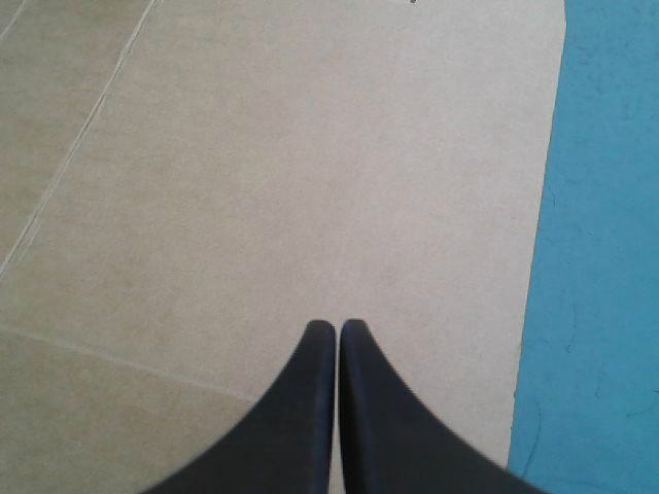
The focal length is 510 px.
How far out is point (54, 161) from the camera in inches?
12.41

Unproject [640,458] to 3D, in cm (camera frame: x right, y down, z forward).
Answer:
(14.3, 10.8, 23.4)

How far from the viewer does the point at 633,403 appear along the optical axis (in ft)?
0.80

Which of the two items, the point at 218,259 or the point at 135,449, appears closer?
the point at 135,449

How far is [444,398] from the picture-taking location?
24.8cm

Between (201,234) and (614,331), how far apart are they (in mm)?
224

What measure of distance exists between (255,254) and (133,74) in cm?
15.7

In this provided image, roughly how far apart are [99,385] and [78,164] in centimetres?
13.6

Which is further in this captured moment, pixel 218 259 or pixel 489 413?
pixel 218 259

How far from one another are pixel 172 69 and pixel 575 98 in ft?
0.85

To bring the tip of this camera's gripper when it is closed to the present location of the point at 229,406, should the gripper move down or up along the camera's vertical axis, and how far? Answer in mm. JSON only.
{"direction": "down", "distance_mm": 58}

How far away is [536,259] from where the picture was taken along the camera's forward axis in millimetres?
275

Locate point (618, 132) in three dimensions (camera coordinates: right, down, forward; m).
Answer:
(0.172, -0.054, 0.304)

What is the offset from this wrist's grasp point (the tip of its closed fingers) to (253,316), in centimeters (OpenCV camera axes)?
(-4.1, 1.7, 14.7)

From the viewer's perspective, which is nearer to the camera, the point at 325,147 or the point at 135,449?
the point at 135,449

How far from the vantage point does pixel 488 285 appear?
10.66 inches

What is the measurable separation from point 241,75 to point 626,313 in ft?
0.87

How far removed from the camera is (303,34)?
34.9cm

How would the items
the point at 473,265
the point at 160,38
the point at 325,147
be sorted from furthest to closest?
the point at 160,38 > the point at 325,147 > the point at 473,265

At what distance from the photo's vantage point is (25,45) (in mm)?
355

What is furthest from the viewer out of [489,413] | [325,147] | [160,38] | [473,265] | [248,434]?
[160,38]

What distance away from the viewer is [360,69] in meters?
0.33

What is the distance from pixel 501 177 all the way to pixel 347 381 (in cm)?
23.3

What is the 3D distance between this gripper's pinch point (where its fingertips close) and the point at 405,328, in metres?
0.15

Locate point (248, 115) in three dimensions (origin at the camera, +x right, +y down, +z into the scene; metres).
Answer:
(-0.051, -0.068, 0.323)

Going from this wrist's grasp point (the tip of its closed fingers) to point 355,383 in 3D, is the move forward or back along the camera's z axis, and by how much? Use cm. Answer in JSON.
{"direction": "back", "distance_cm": 3.3}

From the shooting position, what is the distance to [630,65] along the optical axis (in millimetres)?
323
